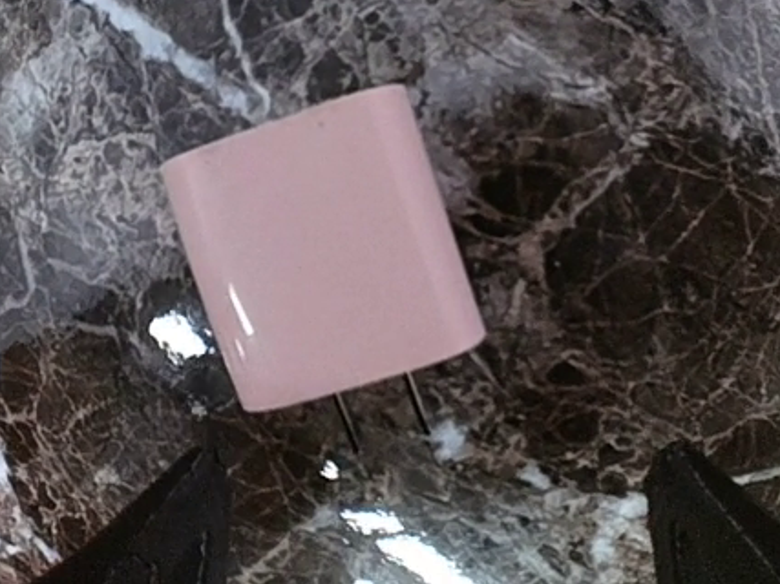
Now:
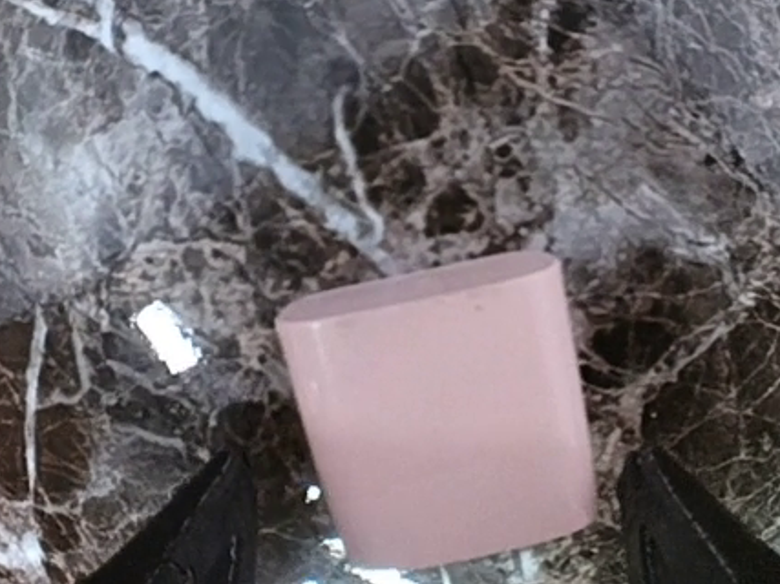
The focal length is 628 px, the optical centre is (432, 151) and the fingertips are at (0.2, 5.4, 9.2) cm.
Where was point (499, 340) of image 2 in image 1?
[346, 152]
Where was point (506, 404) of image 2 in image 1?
[362, 214]
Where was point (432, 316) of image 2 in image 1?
[281, 136]
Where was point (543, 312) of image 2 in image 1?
[383, 122]
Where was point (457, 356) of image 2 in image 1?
[309, 170]
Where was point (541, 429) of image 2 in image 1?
[396, 235]
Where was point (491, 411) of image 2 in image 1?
[348, 222]
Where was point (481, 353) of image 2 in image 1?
[330, 165]
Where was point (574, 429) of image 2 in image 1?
[434, 236]
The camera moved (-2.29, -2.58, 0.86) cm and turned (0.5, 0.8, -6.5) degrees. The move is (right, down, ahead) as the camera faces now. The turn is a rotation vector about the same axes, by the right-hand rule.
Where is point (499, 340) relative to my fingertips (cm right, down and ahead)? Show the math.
Same point in image 1: (346, 152)
Lens distortion: small
Corrected for the turn = (346, 152) rotated by (-0.5, -0.8, 6.5) degrees = (337, 147)
Disparity in y = 147 - 340 = -193 px
Pixels from centre = 147 - 151 = -4 px
Depth = (focal length × move down - pixels from centre × move ahead) / disparity = (628 × (-2.58) - (-4) × 0.86) / (-193) = (-1620.24 - (-3.44)) / (-193) = -1616.8 / (-193) = 8.4 cm
Right of the camera = (x - centre x) × depth / focal length = (499 - 432) × 8.4 / 628 = 0.9 cm
Down from the camera = (y - centre y) × depth / focal length = (340 - 151) × 8.4 / 628 = 2.5 cm
From the fingertips = (right, down, depth) - fingertips = (0.9, 2.5, 8.4) - (0.2, 5.4, 9.2) = (0.7, -2.9, -0.8) cm
If I closed now, would that point be between the fingertips? no
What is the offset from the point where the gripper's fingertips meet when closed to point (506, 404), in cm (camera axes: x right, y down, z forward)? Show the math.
Same point in image 1: (362, 214)
Lens distortion: noticeable, but triangulation still works here
Corrected for the turn = (362, 214) rotated by (-0.5, -0.8, 6.5) degrees = (346, 211)
Disparity in y = 211 - 404 = -193 px
Pixels from centre = 211 - 151 = 60 px
Depth = (focal length × move down - pixels from centre × move ahead) / disparity = (628 × (-2.58) - 60 × 0.86) / (-193) = (-1620.24 - 51.6) / (-193) = -1671.84 / (-193) = 8.7 cm
Right of the camera ≈ 1.1 cm
Down from the camera ≈ 3.7 cm
From the fingertips = (right, down, depth) - fingertips = (1.1, 3.7, 8.7) - (0.2, 5.4, 9.2) = (0.9, -1.7, -0.5) cm
If I closed now, would that point be between the fingertips? maybe
